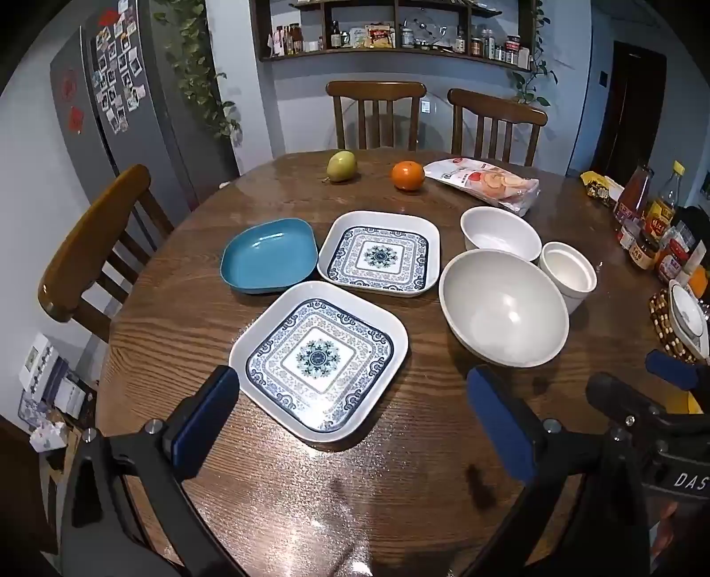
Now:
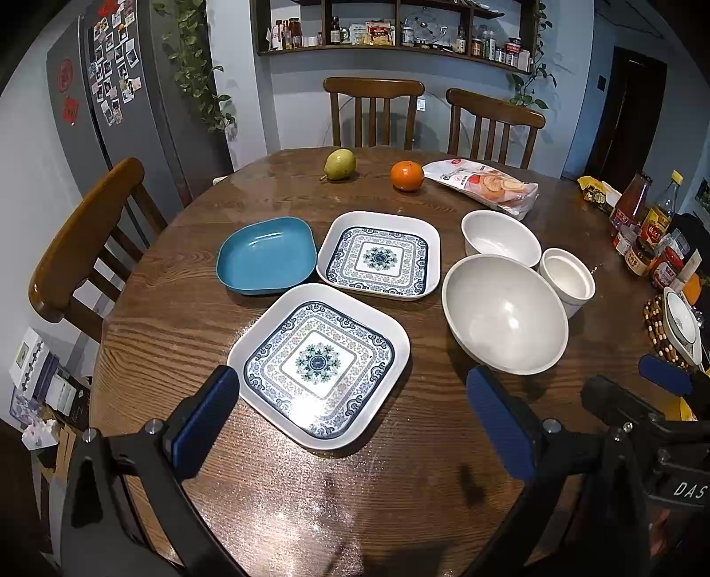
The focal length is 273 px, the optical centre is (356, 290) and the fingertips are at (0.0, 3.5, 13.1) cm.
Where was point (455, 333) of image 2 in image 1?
[453, 328]
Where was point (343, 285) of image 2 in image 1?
[344, 283]
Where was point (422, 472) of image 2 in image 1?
[422, 467]
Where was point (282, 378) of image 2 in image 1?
[283, 373]
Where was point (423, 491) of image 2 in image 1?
[423, 486]
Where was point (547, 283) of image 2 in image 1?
[547, 276]
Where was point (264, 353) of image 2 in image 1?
[266, 349]
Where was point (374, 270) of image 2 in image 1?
[374, 268]
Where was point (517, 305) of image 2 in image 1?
[516, 298]
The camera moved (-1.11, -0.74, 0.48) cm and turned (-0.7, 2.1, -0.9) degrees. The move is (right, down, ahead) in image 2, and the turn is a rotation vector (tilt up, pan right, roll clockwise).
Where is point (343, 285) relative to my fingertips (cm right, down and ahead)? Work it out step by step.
Match in image 1: (344, 283)
Lens distortion: small
With the camera's turn undone = (344, 283) rotated by (0.7, -2.1, 0.9) degrees = (334, 279)
Shift in x = 334 - 343 = -9 px, too small to triangulate
Estimated depth ≈ 30.4 cm
Right of the camera = (x - centre x) * depth / focal length = (343 - 356) * 30.4 / 273 = -1.4 cm
Down from the camera = (y - centre y) * depth / focal length = (285 - 290) * 30.4 / 273 = -0.6 cm
From the fingertips = (right, down, depth) - fingertips = (-1.4, -0.6, 30.4) - (0.0, 3.5, 13.1) = (-1.4, -4.1, 17.3) cm
Between the fingers? no
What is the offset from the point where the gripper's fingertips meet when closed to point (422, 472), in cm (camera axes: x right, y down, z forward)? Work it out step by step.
Match in image 1: (422, 467)
Lens distortion: too large to triangulate
Estimated depth ≈ 18.8 cm
Right of the camera ≈ 5.6 cm
Down from the camera ≈ 15.5 cm
From the fingertips = (right, down, depth) - fingertips = (5.6, 15.5, 18.8) - (0.0, 3.5, 13.1) = (5.6, 12.0, 5.7) cm
Between the fingers? no
